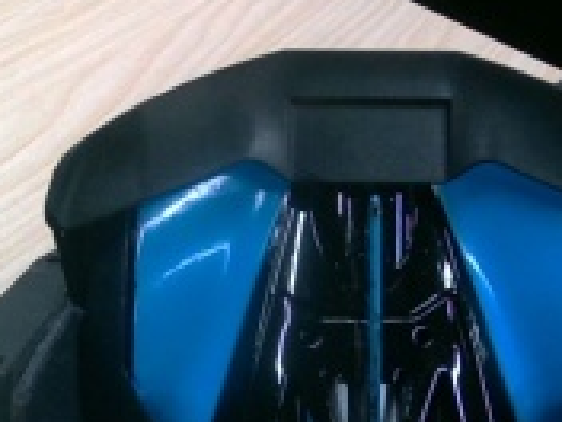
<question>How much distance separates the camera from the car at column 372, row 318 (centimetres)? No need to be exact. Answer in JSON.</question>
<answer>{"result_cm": 7}</answer>
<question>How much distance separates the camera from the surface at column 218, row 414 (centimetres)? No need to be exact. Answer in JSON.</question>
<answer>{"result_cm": 7}</answer>
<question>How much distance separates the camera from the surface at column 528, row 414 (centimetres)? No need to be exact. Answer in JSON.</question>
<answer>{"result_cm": 7}</answer>
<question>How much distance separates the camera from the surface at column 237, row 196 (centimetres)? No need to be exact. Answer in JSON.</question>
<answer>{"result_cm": 7}</answer>
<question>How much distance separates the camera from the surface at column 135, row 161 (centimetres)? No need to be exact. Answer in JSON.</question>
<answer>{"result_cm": 7}</answer>
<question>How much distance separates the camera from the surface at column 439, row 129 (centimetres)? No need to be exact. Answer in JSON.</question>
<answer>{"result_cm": 7}</answer>
